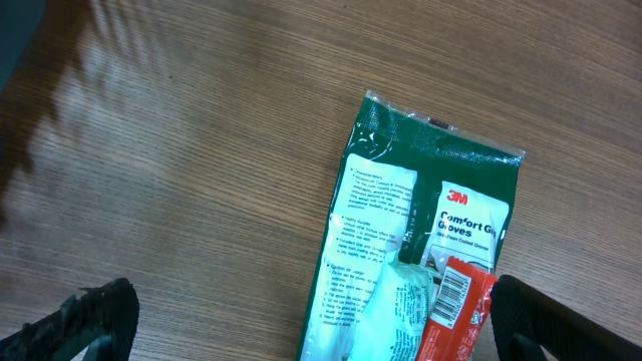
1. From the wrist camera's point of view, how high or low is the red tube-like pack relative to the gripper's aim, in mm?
down: 76
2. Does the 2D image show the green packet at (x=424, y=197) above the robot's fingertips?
Yes.
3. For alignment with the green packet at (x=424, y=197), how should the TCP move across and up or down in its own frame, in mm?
right: 74 and down: 40
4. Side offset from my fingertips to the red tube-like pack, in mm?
right: 83
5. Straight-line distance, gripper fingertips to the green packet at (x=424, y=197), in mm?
156
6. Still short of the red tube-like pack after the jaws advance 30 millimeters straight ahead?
Yes.
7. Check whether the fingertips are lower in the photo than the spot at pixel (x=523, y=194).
Yes.
